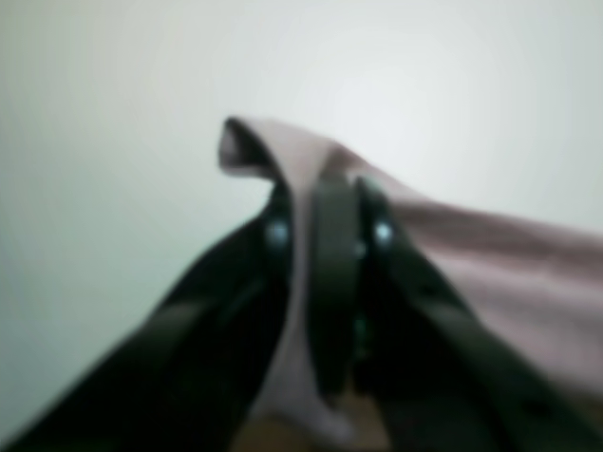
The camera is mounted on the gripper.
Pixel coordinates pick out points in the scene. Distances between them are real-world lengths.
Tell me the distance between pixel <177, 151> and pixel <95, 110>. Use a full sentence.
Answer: The segment joining pixel <177, 151> and pixel <95, 110> has a length of 3.9 centimetres.
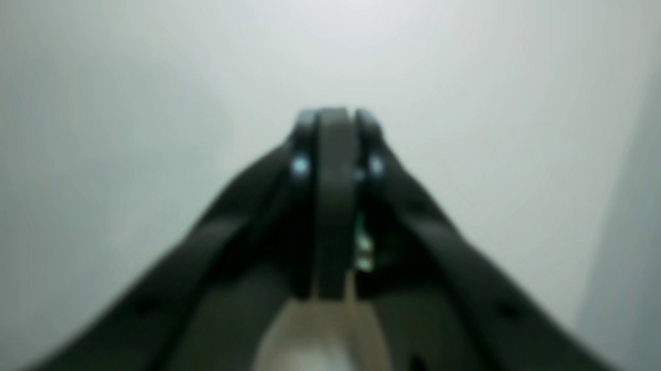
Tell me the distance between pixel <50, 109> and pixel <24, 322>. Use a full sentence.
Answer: The segment joining pixel <50, 109> and pixel <24, 322> has a length of 7.1 centimetres.
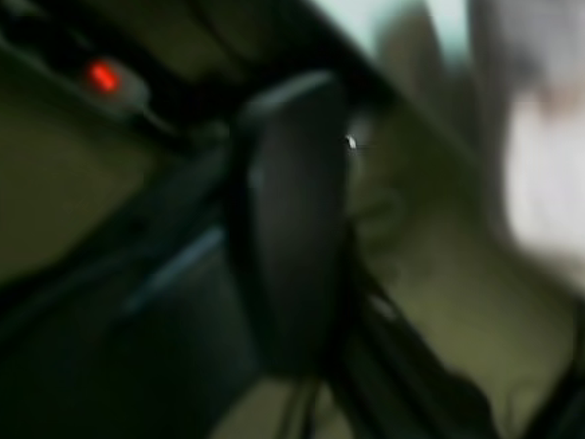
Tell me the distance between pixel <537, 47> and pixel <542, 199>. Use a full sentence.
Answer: The segment joining pixel <537, 47> and pixel <542, 199> has a length of 4.0 centimetres.
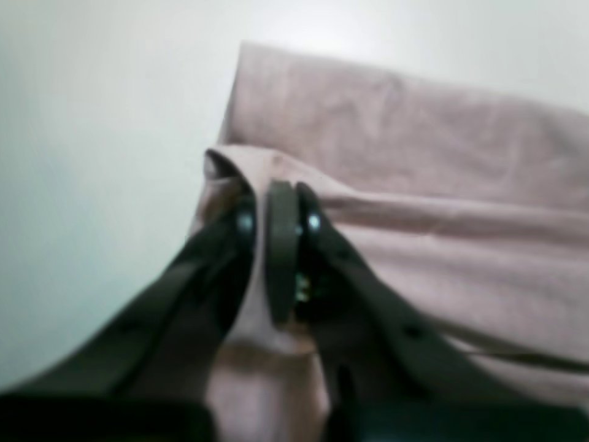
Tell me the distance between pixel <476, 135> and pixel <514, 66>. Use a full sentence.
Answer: The segment joining pixel <476, 135> and pixel <514, 66> has a length of 2.9 centimetres.
